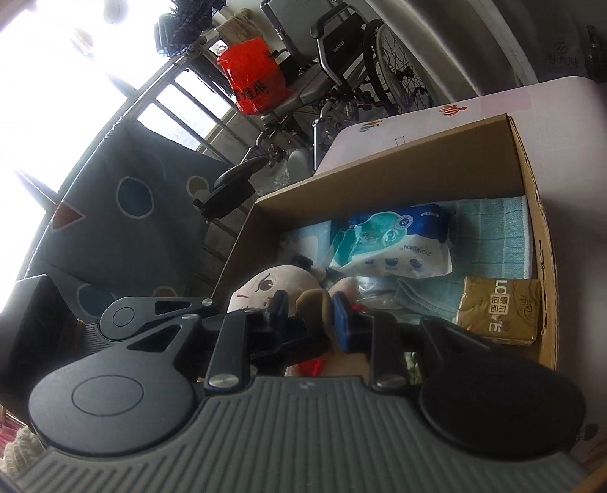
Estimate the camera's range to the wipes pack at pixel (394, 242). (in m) Around 0.303 m
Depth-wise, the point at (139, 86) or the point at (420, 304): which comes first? The point at (420, 304)
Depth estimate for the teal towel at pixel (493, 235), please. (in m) Around 0.266 m
